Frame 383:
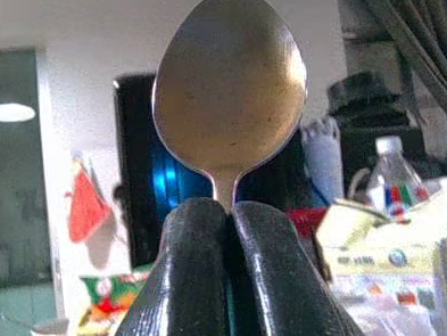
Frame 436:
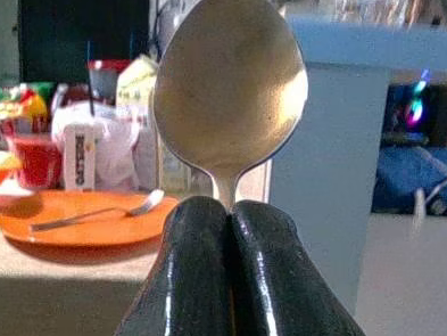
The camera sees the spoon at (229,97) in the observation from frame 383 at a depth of 13 cm.
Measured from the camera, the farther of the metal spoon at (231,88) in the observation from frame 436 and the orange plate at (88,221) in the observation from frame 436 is the orange plate.
